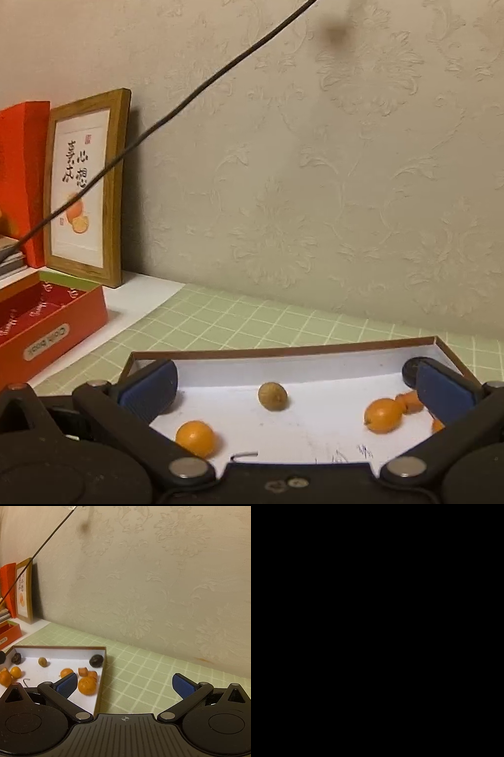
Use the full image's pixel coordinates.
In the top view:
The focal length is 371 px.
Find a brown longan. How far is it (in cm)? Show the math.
Location: (271, 397)
Edge pixels: (256, 397), (288, 397)
Size in pixels = 288 - 256 = 32 px
Physical size: about 2.9 cm
Distance = focal length * physical size / size in pixels = 371 * 2.9 / 32 = 33.6 cm
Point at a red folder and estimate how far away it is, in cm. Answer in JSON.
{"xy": [13, 176], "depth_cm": 60.3}
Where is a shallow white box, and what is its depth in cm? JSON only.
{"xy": [308, 359], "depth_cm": 36.7}
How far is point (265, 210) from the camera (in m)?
0.54
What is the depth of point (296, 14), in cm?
34.5
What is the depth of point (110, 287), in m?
0.58
